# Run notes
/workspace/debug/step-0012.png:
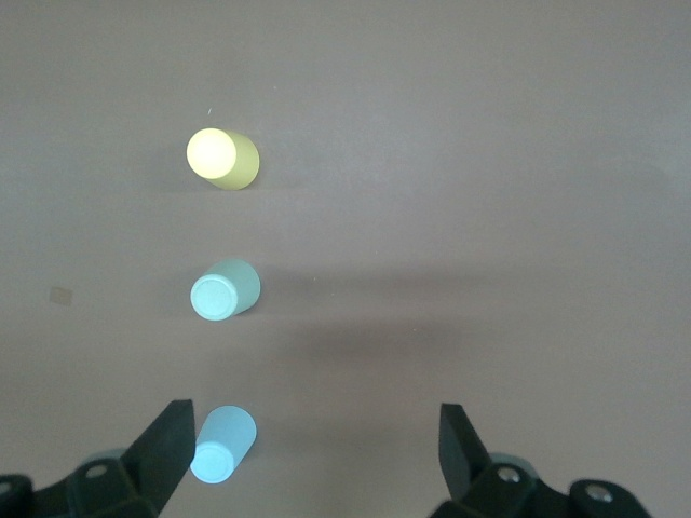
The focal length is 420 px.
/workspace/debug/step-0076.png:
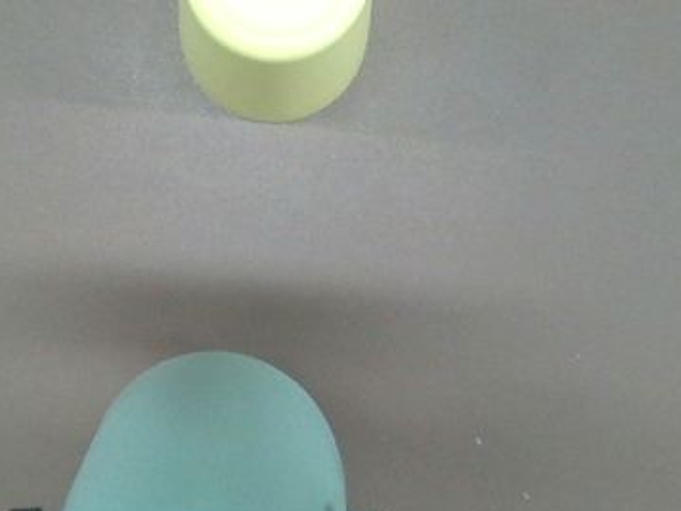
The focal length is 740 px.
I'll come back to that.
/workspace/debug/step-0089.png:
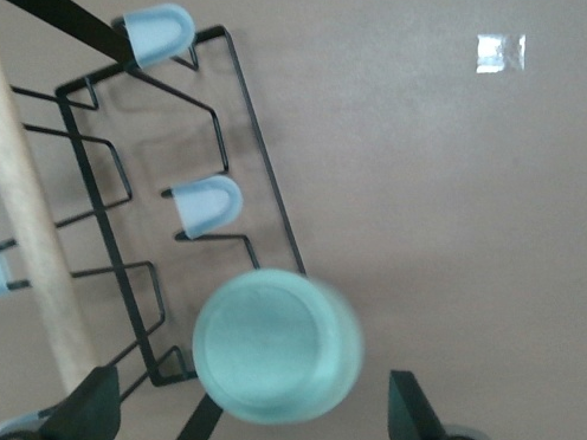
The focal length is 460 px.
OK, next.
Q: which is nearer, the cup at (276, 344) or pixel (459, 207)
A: cup at (276, 344)
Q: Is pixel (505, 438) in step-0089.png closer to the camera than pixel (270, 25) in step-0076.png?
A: nope
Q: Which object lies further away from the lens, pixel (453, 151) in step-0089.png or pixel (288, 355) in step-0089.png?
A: pixel (453, 151) in step-0089.png
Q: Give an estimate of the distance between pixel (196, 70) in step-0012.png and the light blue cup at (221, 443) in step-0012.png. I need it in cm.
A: 47.7
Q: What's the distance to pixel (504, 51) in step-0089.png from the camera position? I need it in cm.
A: 30.0
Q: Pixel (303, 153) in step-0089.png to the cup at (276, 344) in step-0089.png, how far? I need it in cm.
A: 14.7
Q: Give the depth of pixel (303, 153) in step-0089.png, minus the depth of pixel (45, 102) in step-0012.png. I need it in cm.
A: -22.4
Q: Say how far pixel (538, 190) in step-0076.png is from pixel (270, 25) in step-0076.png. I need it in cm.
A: 14.5
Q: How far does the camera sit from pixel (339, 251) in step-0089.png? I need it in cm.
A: 32.4
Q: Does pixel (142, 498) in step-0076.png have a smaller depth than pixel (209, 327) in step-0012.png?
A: yep
